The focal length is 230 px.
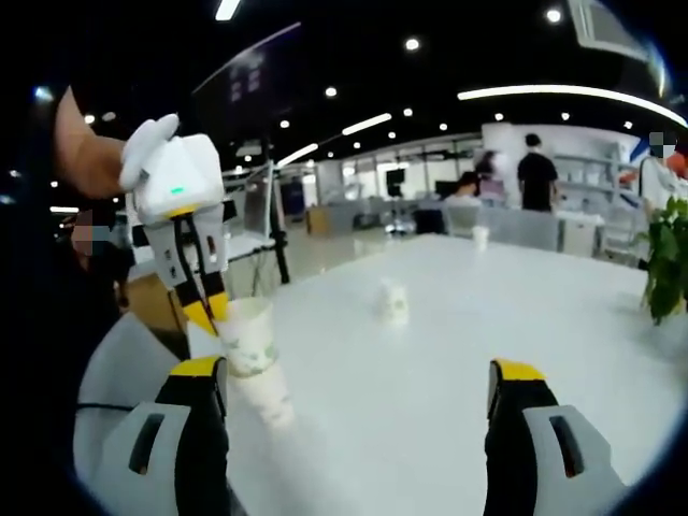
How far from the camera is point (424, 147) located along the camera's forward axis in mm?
5108

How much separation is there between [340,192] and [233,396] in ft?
18.577

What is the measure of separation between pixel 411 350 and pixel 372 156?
5.737m

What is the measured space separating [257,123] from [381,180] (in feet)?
17.230

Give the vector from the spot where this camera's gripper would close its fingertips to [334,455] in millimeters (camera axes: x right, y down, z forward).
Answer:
(-34, 162, 60)

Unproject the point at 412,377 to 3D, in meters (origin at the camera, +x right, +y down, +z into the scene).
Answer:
(0.085, 0.171, 0.299)

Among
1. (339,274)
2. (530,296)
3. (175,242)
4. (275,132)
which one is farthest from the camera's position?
(275,132)

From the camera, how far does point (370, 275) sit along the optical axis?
724mm

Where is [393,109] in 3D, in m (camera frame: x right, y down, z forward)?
(0.786, -3.081, 3.798)

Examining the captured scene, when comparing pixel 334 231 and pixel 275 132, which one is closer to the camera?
pixel 275 132

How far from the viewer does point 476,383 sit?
0.259 metres

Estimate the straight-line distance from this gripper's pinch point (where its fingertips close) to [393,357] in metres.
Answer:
0.251

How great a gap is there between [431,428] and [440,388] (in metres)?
0.069

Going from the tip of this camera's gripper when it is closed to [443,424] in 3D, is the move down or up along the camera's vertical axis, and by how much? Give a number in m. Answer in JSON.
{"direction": "down", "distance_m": 0.140}

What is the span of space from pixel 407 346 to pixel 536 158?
2381 mm

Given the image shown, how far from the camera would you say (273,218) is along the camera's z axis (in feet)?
2.586

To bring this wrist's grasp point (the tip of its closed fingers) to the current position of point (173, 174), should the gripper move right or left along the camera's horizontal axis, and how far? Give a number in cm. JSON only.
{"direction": "left", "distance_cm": 12.9}

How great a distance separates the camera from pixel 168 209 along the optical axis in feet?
0.354

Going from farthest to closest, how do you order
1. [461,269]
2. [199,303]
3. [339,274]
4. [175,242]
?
[339,274], [461,269], [199,303], [175,242]

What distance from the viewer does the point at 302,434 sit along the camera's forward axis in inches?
8.51

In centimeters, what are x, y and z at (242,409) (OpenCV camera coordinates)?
(-16.3, 21.3, 25.0)

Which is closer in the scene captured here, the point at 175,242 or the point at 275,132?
the point at 175,242

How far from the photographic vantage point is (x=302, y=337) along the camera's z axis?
0.434 meters

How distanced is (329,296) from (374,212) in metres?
5.189

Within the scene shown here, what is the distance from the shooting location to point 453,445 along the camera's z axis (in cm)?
17.6

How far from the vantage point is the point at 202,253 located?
0.596 ft

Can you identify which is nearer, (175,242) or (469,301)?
(175,242)
